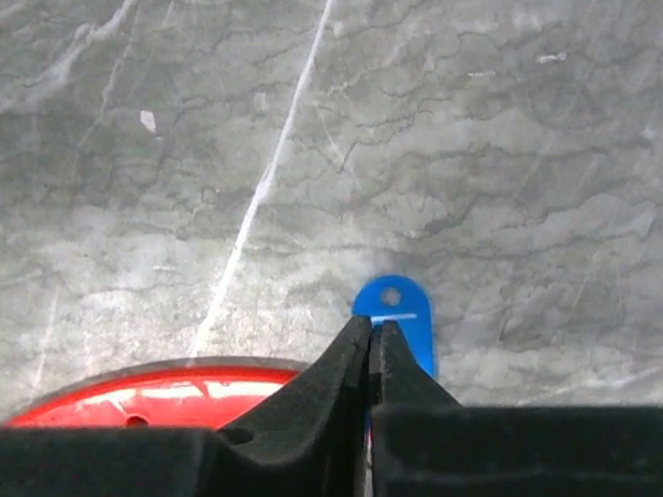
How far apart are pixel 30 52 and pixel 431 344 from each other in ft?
0.426

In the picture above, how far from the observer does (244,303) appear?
0.168m

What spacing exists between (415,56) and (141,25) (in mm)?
68

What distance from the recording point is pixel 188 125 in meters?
0.155

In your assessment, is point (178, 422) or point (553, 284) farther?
point (178, 422)

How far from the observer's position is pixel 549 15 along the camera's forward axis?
0.135 meters

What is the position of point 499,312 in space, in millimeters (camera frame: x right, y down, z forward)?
(47, 18, 158)

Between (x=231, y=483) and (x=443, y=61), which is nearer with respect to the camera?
(x=231, y=483)

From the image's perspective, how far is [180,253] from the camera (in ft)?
0.545

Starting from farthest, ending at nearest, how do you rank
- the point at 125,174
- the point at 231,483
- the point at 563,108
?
the point at 125,174 → the point at 563,108 → the point at 231,483

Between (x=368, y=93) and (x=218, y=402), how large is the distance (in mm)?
99

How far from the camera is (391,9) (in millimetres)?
140

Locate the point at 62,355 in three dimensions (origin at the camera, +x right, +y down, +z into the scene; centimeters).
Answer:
(-8.0, 3.2, 18.1)

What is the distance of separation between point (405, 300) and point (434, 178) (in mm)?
35

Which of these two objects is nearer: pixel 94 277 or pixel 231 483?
pixel 231 483

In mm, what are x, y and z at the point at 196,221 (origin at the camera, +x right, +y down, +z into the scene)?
(-36, -7, 163)

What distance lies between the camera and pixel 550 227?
0.490 feet

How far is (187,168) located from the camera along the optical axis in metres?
0.159

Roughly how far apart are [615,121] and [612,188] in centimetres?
1.7

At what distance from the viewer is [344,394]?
0.302 feet

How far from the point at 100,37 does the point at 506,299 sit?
0.126 metres

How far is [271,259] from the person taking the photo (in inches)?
6.42

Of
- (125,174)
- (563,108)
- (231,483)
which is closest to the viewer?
(231,483)
